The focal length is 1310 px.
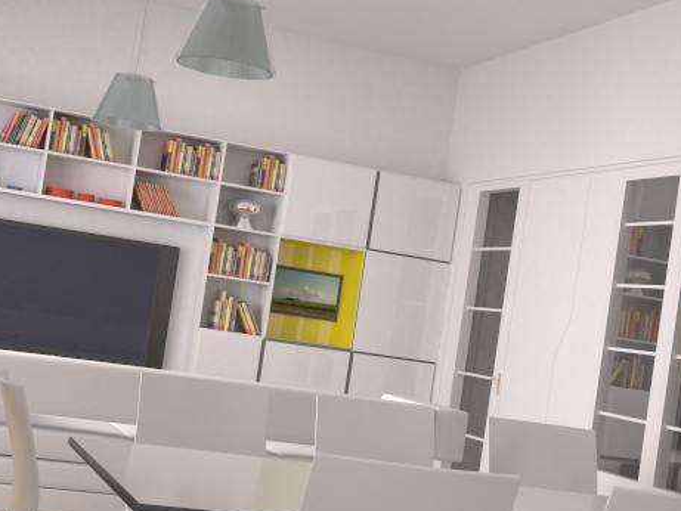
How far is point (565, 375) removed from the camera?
344 inches

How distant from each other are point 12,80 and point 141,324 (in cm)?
211

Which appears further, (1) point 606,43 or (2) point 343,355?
(2) point 343,355

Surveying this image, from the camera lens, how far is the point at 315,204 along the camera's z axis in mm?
10388

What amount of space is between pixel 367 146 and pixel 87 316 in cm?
273

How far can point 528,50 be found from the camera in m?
10.0

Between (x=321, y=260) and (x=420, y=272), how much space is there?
2.67 feet

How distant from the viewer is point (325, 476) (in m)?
2.68

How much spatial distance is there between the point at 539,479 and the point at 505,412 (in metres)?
4.40

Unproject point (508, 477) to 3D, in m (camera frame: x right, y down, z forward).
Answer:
(0.36, 0.48, 2.80)

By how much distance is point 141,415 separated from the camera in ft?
14.9

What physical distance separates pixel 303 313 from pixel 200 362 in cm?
104

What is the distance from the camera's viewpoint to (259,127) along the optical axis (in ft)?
34.9

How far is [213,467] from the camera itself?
151 inches

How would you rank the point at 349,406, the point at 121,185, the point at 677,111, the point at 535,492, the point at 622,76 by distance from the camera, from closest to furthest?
1. the point at 535,492
2. the point at 349,406
3. the point at 677,111
4. the point at 622,76
5. the point at 121,185

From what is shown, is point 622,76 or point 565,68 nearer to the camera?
point 622,76

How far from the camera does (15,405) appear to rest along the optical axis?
3313 mm

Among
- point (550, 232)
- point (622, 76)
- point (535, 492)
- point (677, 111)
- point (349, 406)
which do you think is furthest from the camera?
point (550, 232)

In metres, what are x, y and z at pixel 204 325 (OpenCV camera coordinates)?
(-1.08, 0.56, 10.41)

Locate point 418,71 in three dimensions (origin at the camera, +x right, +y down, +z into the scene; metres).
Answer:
(0.66, -1.55, 11.11)

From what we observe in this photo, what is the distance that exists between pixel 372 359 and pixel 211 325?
133cm

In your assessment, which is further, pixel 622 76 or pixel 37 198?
pixel 37 198

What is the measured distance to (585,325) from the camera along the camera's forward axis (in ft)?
28.2
